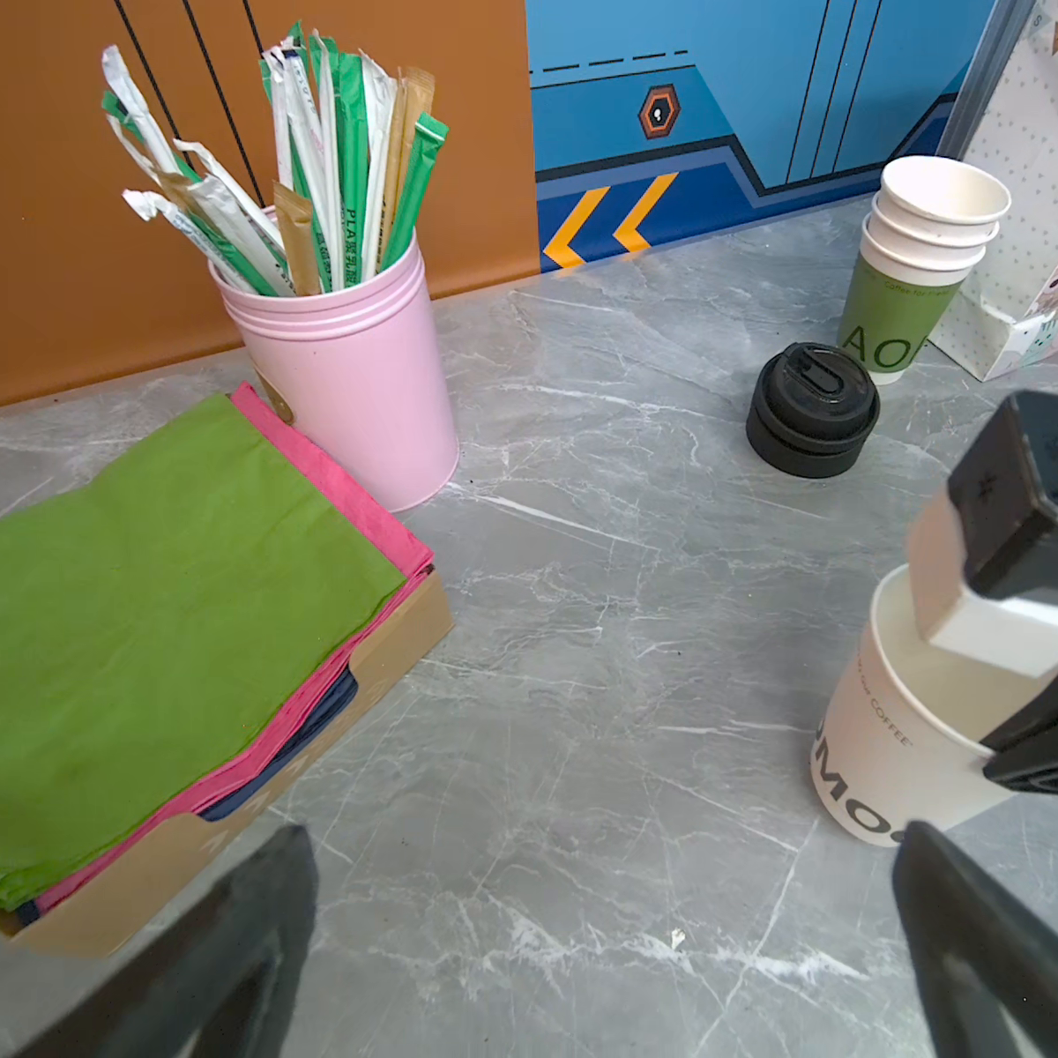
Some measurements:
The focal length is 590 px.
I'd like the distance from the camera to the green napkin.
Around 29.9 centimetres.
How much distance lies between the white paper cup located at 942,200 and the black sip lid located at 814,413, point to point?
approx 18.6 centimetres
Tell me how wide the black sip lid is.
Around 8.6 centimetres, I'd say.
